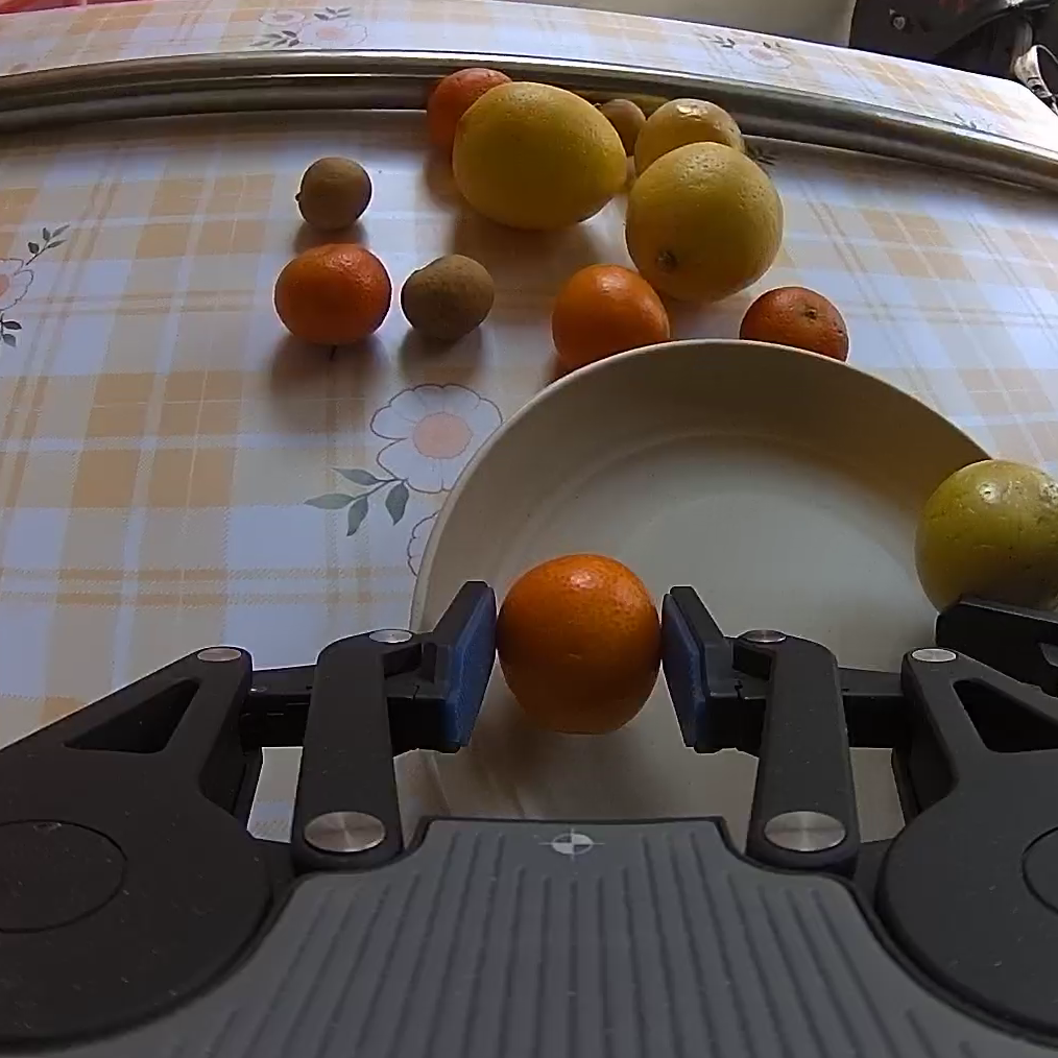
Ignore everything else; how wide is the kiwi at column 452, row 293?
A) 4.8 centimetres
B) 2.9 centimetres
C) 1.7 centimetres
B) 2.9 centimetres

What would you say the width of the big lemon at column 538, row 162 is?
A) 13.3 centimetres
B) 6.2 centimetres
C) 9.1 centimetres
B) 6.2 centimetres

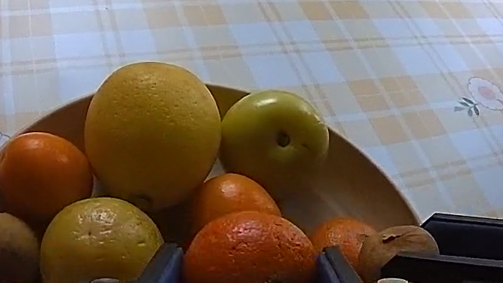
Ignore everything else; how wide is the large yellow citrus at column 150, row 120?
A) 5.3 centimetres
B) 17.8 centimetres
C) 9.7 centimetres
A) 5.3 centimetres

